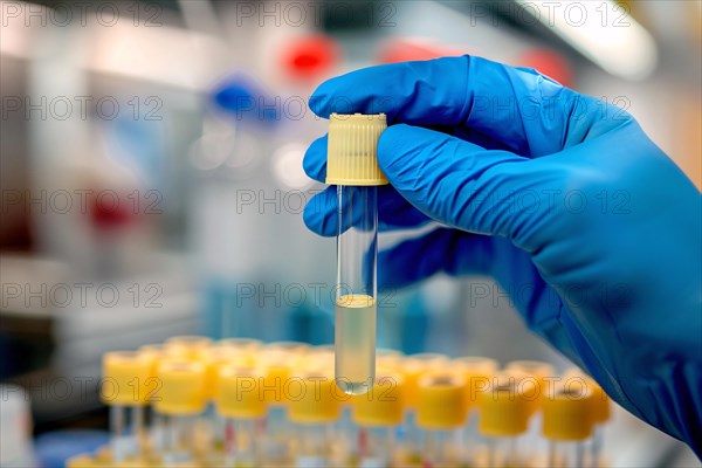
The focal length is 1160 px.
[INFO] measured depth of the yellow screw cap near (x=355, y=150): 376 millimeters.
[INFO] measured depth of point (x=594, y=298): 378 millimeters.
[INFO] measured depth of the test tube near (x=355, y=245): 400 millimeters.
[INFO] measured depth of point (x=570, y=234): 374 millimeters.
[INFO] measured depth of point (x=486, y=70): 423 millimeters.
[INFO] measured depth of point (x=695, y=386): 380 millimeters.
